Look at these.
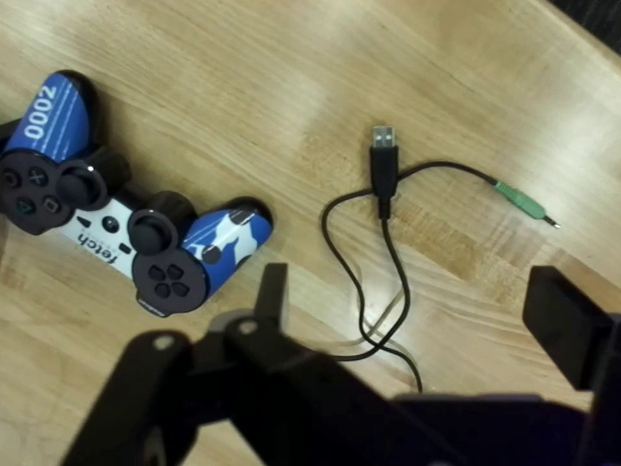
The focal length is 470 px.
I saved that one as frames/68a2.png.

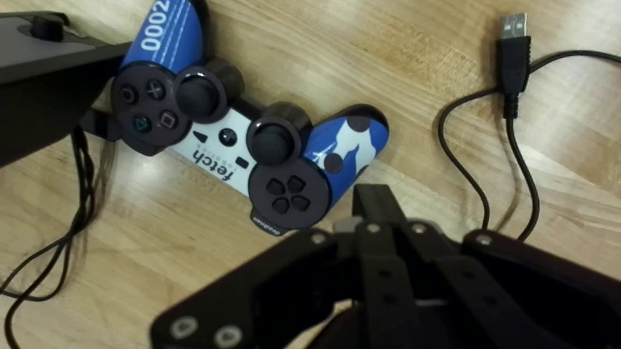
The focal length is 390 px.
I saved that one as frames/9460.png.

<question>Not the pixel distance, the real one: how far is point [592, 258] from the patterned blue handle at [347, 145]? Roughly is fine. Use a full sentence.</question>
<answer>As the crow flies, point [592, 258] to the patterned blue handle at [347, 145] is 18 centimeters.</answer>
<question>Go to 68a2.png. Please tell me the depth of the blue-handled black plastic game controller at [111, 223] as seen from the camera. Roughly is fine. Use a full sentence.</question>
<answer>Looking through the camera, the blue-handled black plastic game controller at [111, 223] is about 27 centimeters away.</answer>
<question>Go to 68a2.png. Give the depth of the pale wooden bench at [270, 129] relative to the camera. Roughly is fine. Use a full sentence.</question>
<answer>The camera's distance to the pale wooden bench at [270, 129] comes out to 29 centimeters.</answer>
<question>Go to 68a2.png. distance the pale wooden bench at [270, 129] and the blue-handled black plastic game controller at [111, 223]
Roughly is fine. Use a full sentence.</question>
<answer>The pale wooden bench at [270, 129] and the blue-handled black plastic game controller at [111, 223] sit about 11 centimeters from each other.</answer>
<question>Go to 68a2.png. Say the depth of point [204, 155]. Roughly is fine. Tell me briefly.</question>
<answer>The distance between the lens and point [204, 155] is 30 centimeters.</answer>
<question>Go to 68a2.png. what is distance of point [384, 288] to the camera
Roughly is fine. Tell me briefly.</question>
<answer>Point [384, 288] has a depth from the camera of 32 centimeters.</answer>
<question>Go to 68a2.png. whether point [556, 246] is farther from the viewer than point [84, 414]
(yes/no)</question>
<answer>No</answer>
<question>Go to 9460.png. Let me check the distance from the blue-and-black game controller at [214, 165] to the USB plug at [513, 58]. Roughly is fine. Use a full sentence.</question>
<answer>Measured in 3D, the distance from the blue-and-black game controller at [214, 165] to the USB plug at [513, 58] is 17 centimeters.</answer>
